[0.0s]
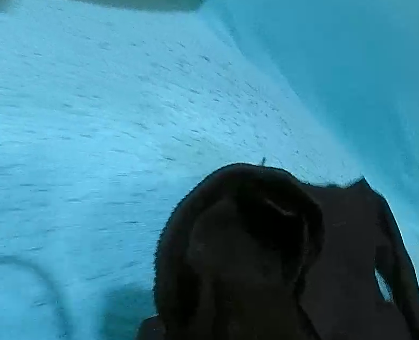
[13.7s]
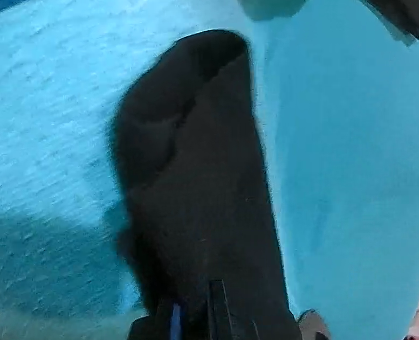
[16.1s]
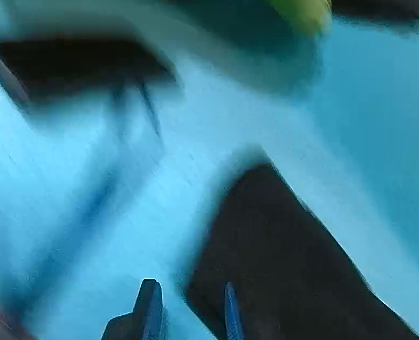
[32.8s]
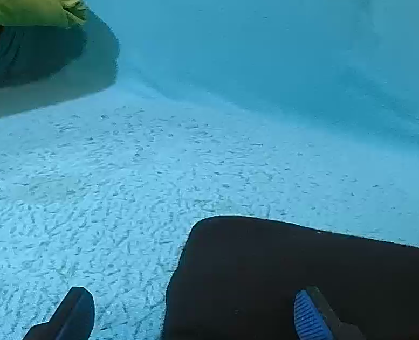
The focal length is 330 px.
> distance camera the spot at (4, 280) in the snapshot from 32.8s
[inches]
Depth: 6.2 inches.
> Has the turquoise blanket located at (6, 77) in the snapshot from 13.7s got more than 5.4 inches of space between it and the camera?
Nope.
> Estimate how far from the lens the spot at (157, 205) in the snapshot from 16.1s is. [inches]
The spot at (157, 205) in the snapshot from 16.1s sits about 6.6 inches away.
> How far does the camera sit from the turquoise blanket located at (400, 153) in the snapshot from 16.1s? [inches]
Roughly 24.3 inches from the viewpoint.
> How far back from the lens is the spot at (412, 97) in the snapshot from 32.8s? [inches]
Looks like 21.8 inches.
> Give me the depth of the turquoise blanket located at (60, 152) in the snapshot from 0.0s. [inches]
Somewhere near 6.3 inches.
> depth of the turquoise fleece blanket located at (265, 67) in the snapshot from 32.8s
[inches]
That's 22.3 inches.
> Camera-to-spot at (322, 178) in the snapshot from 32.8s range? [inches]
It's about 14.6 inches away.
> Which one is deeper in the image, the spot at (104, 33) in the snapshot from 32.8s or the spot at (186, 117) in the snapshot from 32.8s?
The spot at (104, 33) in the snapshot from 32.8s lies farther out.
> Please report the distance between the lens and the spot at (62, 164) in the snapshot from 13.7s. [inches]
I'd estimate 3.1 inches.
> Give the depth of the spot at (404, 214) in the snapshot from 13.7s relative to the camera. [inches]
Close to 29.4 inches.
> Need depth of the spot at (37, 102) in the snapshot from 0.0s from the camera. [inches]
Roughly 6.6 inches.
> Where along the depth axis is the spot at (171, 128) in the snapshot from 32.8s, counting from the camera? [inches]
About 17.0 inches.
